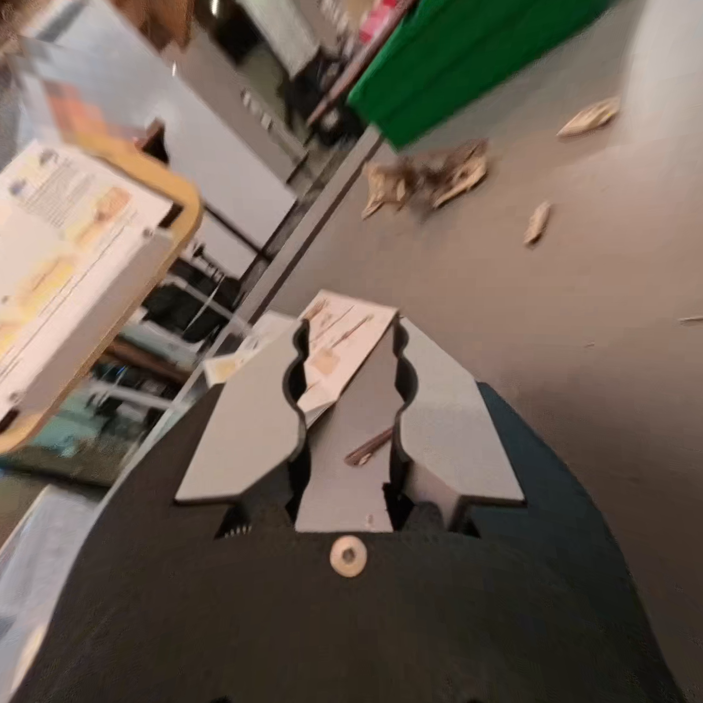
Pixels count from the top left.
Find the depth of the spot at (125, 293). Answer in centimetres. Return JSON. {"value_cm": 29}
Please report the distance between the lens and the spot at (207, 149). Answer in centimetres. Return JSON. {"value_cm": 393}
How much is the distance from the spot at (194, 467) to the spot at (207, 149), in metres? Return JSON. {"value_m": 5.09}
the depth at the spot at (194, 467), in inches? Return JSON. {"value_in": 3}
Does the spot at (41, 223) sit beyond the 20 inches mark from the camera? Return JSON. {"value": false}
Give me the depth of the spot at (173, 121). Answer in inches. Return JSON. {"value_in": 145}
